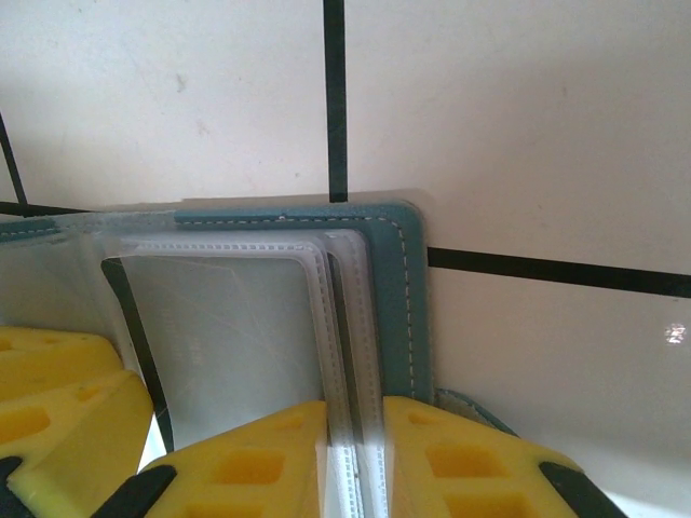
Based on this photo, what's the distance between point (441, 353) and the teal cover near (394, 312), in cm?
Best guess: 1.4 cm.
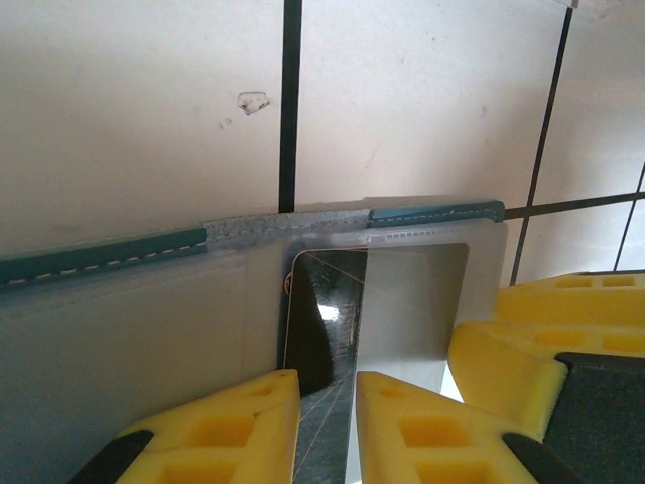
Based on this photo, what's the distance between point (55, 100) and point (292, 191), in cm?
Best guess: 4.5 cm.
